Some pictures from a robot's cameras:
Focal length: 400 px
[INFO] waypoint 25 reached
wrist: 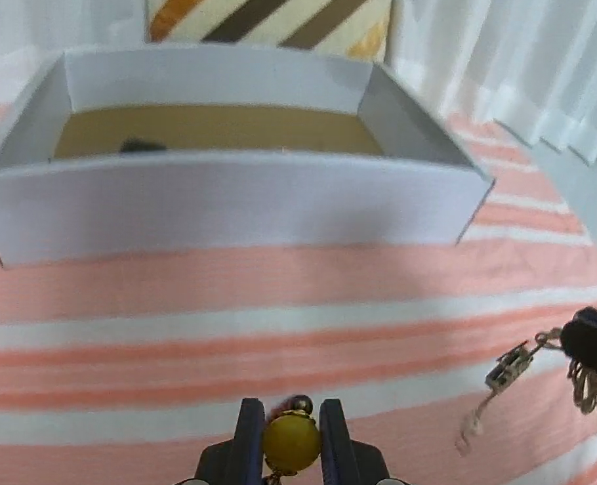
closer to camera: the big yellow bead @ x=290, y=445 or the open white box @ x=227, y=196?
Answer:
The big yellow bead
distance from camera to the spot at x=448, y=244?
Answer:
445mm
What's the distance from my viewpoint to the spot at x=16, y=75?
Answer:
492mm
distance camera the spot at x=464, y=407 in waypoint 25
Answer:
293mm
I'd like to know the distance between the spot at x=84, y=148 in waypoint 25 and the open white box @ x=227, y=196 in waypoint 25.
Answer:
250mm
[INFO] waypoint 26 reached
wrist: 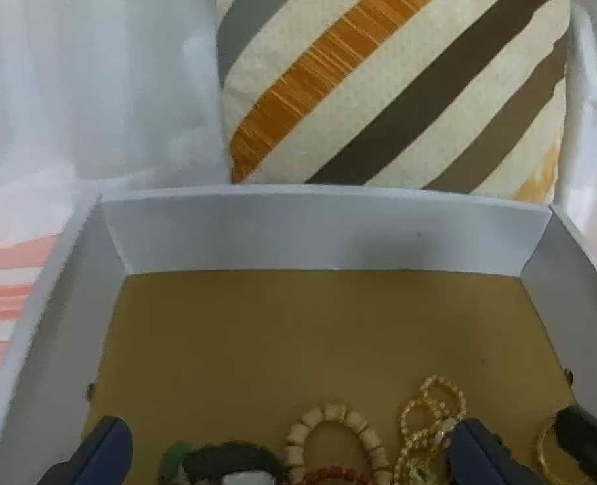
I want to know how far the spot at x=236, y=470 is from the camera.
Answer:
197mm
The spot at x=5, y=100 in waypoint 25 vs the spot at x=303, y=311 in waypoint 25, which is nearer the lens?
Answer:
The spot at x=303, y=311 in waypoint 25
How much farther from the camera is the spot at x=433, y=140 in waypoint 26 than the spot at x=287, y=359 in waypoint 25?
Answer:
53mm
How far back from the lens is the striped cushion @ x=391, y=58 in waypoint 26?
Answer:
321mm
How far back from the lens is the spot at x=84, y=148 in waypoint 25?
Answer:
442mm
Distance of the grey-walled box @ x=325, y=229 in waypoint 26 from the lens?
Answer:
380mm
